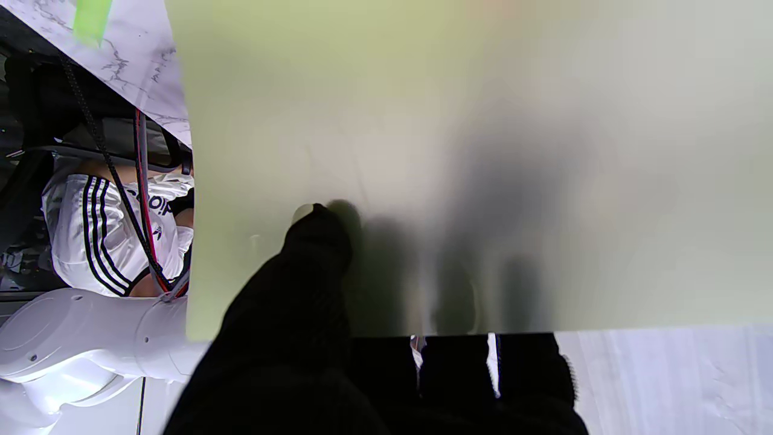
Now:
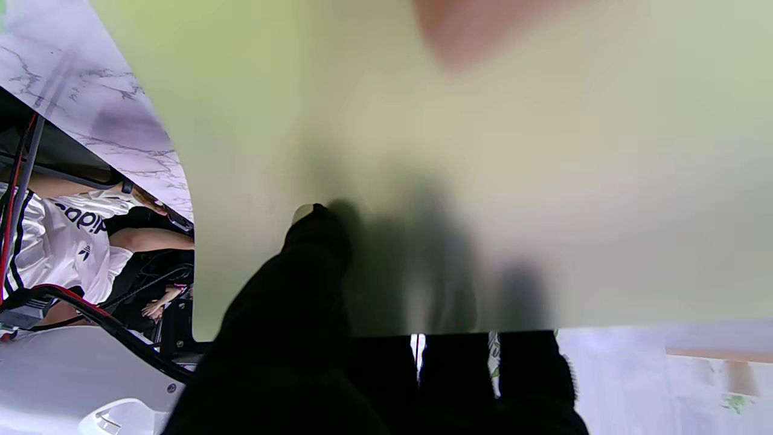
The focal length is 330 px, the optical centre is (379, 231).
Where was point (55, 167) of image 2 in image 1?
[124, 156]
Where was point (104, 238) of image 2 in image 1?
[171, 219]
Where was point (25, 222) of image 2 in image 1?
[108, 209]
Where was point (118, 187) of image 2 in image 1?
[178, 169]
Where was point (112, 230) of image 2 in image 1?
[176, 211]
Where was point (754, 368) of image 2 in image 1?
out of view
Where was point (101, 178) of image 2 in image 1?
[164, 162]
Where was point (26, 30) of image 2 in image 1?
[119, 16]
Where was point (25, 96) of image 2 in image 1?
[114, 83]
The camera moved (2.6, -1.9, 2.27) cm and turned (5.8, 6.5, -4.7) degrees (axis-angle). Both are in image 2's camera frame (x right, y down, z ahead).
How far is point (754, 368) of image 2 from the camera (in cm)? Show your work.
Same point in image 1: out of view, so can't triangulate
Depth ≈ 37.8 cm
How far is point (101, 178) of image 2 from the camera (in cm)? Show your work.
Same point in image 1: (164, 162)
Lens distortion: small
With the camera's turn undone = (164, 162) rotated by (-5.8, -6.5, 4.7) degrees = (117, 172)
Shift in x = 117 - 101 = 16 px
Pixels from centre = 117 - 379 = -262 px
Depth = (focal length × move right - pixels from centre × move ahead) / shift = (330 × 2.6 - (-262) × 2.27) / 16 = (858 - (-594.74)) / 16 = 1452.74 / 16 = 90.8 cm
